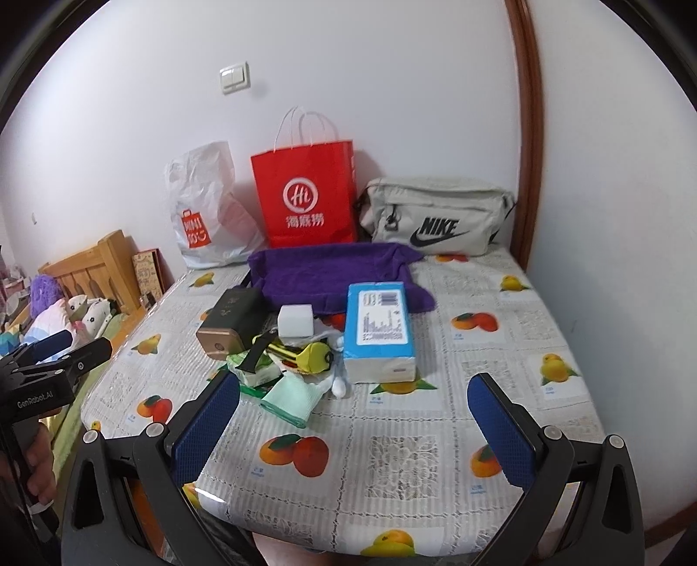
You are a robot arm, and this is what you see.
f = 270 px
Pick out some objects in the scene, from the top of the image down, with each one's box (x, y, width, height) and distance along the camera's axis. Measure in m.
- red paper bag: [251, 141, 106, 107], 0.591 m
- white plastic bag: [165, 142, 101, 127], 0.571 m
- white Nike bag: [360, 178, 154, 78], 0.576 m
- purple towel: [248, 243, 187, 72], 0.577 m
- blue and white box: [343, 282, 73, 102], 0.327 m
- dark brown box: [196, 288, 73, 72], 0.394 m
- small white box: [277, 304, 37, 36], 0.370 m
- light green cloth: [261, 371, 73, 57], 0.305 m

